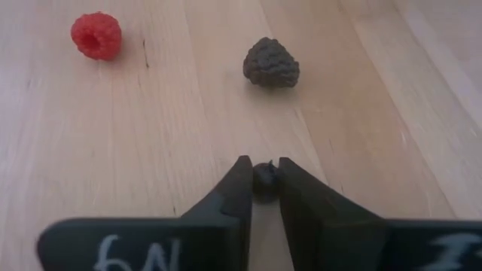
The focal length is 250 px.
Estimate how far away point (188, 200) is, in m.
0.097
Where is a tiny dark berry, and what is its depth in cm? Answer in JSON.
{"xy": [263, 179], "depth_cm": 9.5}
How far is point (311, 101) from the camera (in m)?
0.109
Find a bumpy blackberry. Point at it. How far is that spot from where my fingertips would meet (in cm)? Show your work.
Where the fingertips would meet: at (265, 177), depth ≈ 10.9 cm
Bumpy blackberry: at (272, 64), depth ≈ 10.6 cm
Forward = object depth - fingertip depth = 10.6 - 10.9 = -0.3 cm
Right of the fingertips ≈ 0.3 cm
Down from the fingertips ≈ -4.9 cm
Total distance = √(forward² + right² + down²) = √((-0.3)² + 0.3² + (-4.9)²) = 4.9 cm
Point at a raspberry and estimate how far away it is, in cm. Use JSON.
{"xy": [96, 35], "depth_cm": 11.7}
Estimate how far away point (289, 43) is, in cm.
12.2
